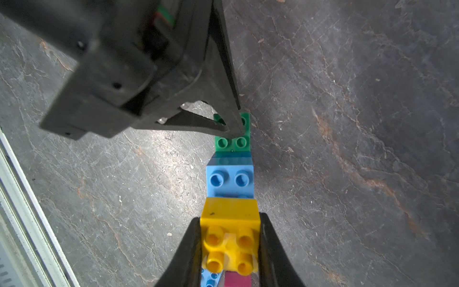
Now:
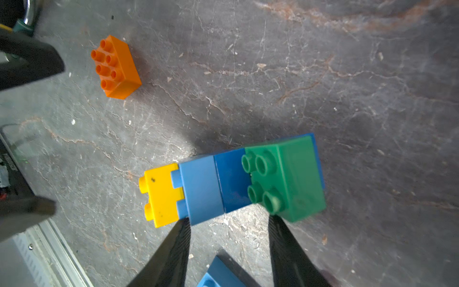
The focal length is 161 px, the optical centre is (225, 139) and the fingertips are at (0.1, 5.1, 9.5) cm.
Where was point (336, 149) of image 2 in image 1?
[298, 221]
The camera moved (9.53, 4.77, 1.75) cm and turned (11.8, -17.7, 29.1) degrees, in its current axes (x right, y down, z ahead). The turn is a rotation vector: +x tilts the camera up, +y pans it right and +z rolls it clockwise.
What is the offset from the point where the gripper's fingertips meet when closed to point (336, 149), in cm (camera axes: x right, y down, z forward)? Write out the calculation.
Same point in image 1: (298, 221)
Lens distortion: small
Corrected for the turn = (298, 221) rotated by (-11.8, 17.7, -29.1) degrees = (445, 214)
Parallax in x = 445 - 336 = 109 px
Pixels from centre = 445 - 225 = 220 px
Depth = (focal length × move right - pixels from centre × move ahead) / parallax = (161 × 9.53 - 220 × 1.75) / 109 = (1534.33 - 385) / 109 = 1149.33 / 109 = 10.5 cm
Right of the camera = (x - centre x) × depth / focal length = (336 - 225) × 10.5 / 161 = 7.2 cm
Down from the camera = (y - centre y) × depth / focal length = (149 - 139) × 10.5 / 161 = 0.7 cm
From the fingertips = (right, down, depth) - fingertips = (7.2, 0.7, 10.5) - (0.1, 5.1, 9.5) = (7.1, -4.4, 1.0) cm
Is that point where the fingertips would close? no
